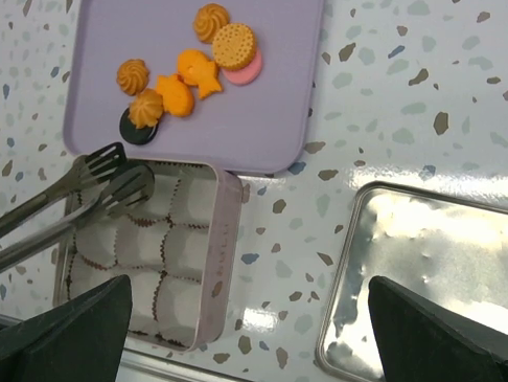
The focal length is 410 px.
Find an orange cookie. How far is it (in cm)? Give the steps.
Position in the image: (234, 44)
Endpoints: (234, 23), (234, 69)
Size in the image = 69 − 23 = 46 px
Real size ≈ 4.8 cm
Depth = focal length × real size ÷ size in the image = 410 × 4.8 ÷ 46 = 42.8 cm
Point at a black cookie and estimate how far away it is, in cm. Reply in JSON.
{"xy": [141, 136], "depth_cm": 45.8}
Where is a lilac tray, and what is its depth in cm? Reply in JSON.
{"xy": [246, 130], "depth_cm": 42.7}
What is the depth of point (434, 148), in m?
0.36
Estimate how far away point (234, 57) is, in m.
0.41
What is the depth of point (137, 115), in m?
0.45
